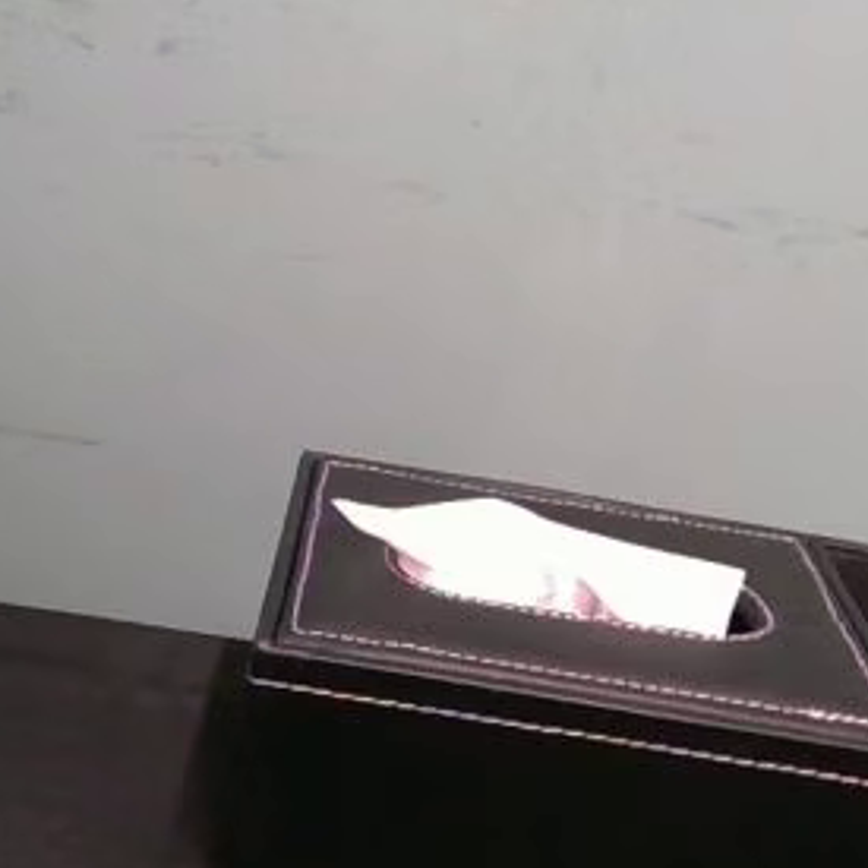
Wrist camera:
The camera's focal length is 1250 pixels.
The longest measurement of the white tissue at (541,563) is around 11.1 cm.
